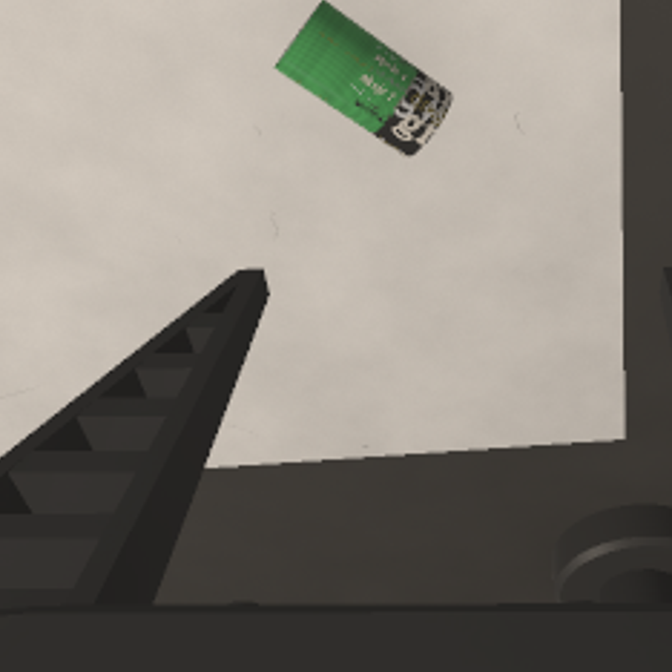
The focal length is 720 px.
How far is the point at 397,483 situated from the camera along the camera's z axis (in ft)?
1.266

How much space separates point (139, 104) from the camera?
0.261 meters

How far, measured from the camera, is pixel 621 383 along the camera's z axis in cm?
31.4

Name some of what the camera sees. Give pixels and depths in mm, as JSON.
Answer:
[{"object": "battery", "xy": [366, 81], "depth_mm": 211}]

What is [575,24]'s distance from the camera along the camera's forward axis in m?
0.207

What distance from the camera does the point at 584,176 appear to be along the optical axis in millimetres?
246

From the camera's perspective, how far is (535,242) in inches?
10.64

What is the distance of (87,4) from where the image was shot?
0.238 meters

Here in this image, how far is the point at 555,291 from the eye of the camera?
0.285m
